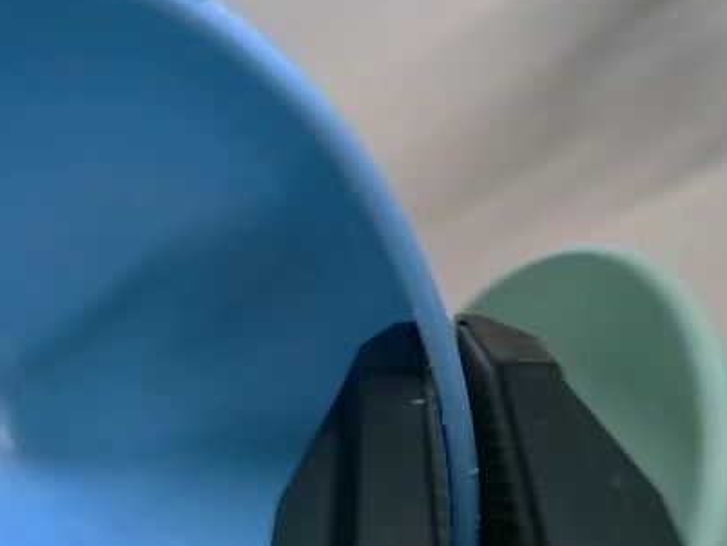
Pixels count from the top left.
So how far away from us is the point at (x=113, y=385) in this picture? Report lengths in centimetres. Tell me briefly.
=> Roughly 13.0cm from the viewpoint.
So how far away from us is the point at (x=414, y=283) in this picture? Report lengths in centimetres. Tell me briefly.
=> Roughly 7.1cm from the viewpoint.
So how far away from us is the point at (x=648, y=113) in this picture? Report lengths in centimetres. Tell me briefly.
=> Roughly 29.7cm from the viewpoint.
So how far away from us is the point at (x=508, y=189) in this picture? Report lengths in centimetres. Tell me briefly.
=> Roughly 32.4cm from the viewpoint.
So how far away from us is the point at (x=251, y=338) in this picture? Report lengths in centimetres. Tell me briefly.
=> Roughly 11.4cm from the viewpoint.
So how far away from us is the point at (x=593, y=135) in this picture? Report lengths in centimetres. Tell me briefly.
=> Roughly 30.9cm from the viewpoint.
